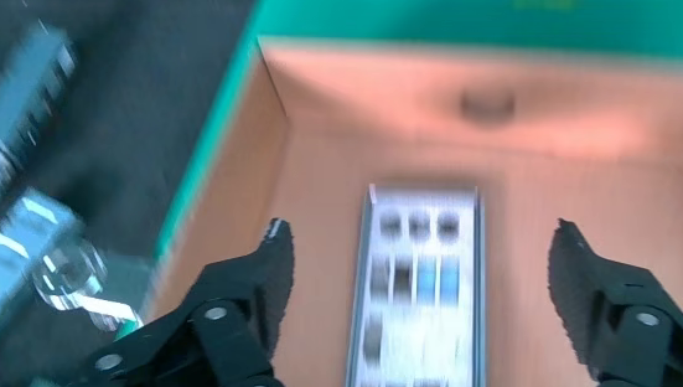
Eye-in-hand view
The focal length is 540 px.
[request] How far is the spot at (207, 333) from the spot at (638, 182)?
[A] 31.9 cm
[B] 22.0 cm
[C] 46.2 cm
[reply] B
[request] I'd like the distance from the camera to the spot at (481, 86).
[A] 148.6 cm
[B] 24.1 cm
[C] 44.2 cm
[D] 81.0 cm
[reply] B
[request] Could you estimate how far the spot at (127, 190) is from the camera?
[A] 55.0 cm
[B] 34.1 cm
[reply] B
